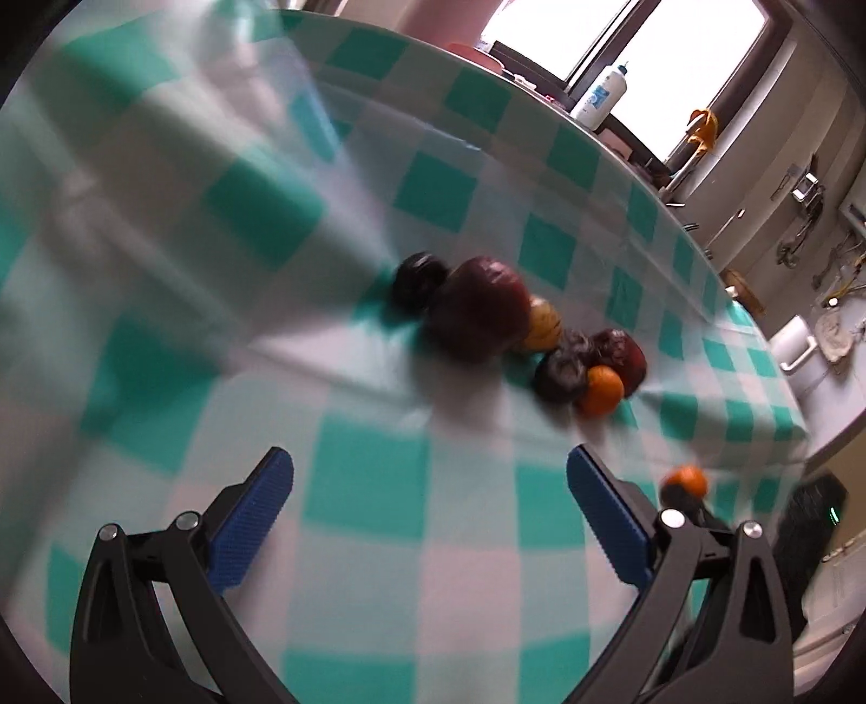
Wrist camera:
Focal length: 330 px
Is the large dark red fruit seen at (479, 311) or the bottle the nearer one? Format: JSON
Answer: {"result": "large dark red fruit"}
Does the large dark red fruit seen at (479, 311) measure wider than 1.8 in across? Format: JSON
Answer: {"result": true}
